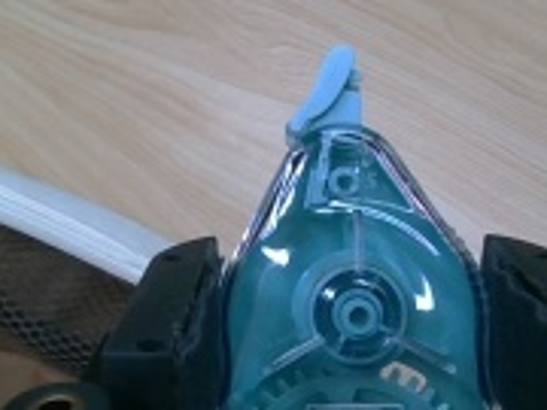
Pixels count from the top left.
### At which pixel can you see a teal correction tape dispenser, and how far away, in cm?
(357, 378), 7.9 centimetres

